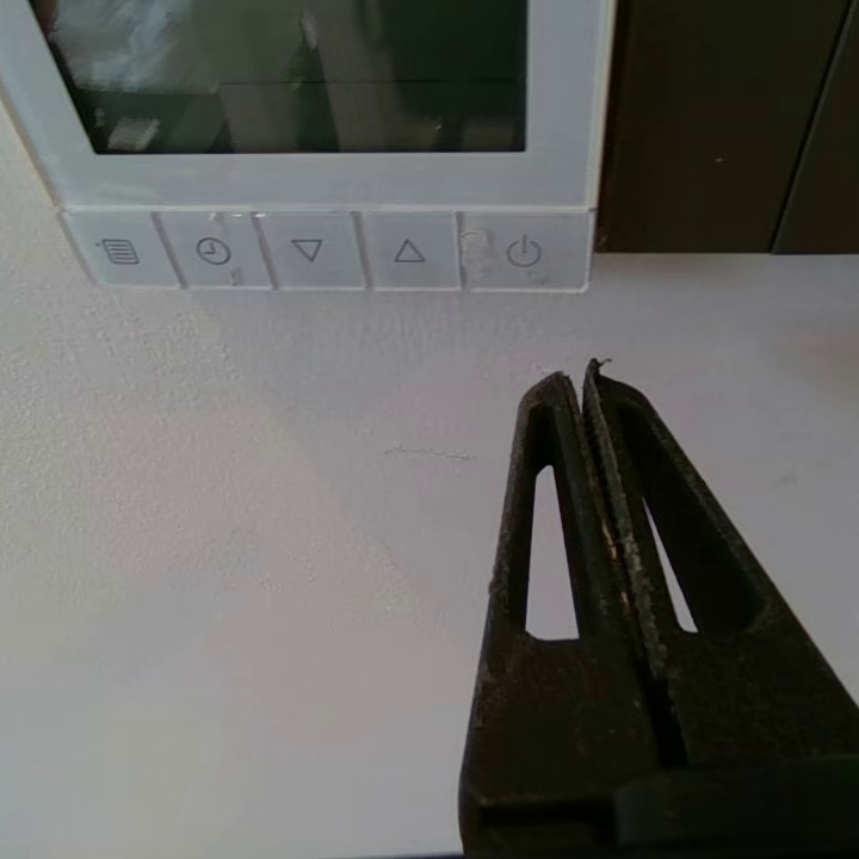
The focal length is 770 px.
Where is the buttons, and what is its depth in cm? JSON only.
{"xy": [327, 252], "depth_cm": 12.3}
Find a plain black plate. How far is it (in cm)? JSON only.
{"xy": [841, 121], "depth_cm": 11.0}
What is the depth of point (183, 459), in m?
0.17
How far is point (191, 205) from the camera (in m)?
0.12
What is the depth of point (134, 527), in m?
0.19
